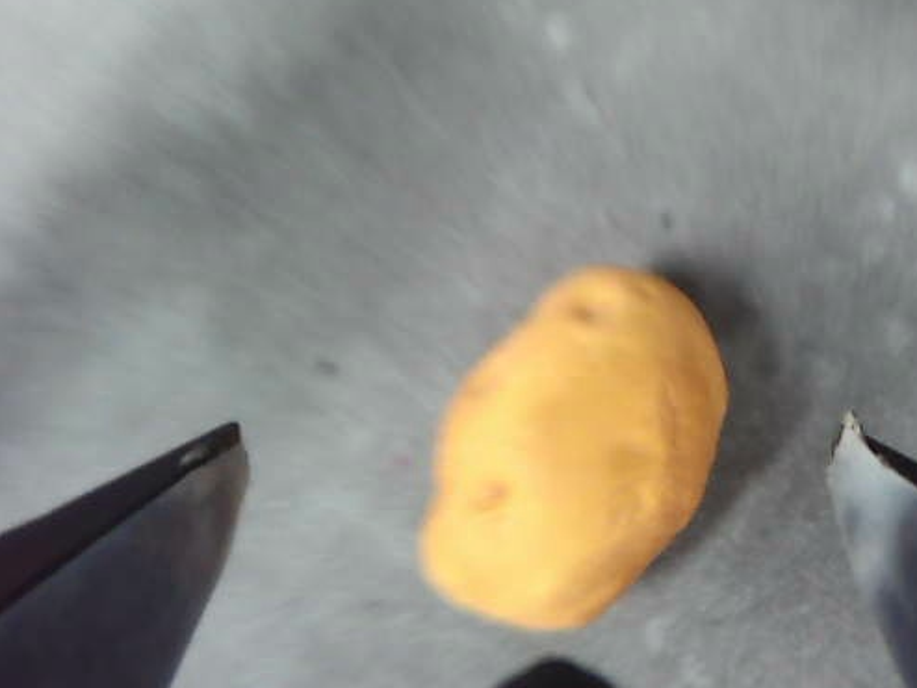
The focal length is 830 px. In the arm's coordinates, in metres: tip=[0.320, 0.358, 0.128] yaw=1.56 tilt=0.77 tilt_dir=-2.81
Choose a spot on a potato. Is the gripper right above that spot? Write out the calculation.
Potato: pixel (578, 434)
Spot straight below the gripper: (619, 485)
Offset right in the picture ≈ -0.008 m
Offset up in the picture ≈ 0.011 m
Picture right, in the arm's axes = (cos(yaw), sin(yaw)) = (cos(1.56), sin(1.56)) = (0.011, 1.000)
Picture up, in the arm's axes = (-sin(yaw), cos(yaw)) = (-1.000, 0.011)
Move = offset right × picture right + offset up × picture up = -0.008 × (0.011, 1.000) + 0.011 × (-1.000, 0.011) = (-0.011, -0.008) m
Target = tip + move = (0.320, 0.358) + (-0.011, -0.008) = (0.309, 0.350) m
Length of the move = √((-0.011)² + (-0.008)²) = 0.014 m
Lined up (within 0.02 m)? 0.014 < 0.02, so yes
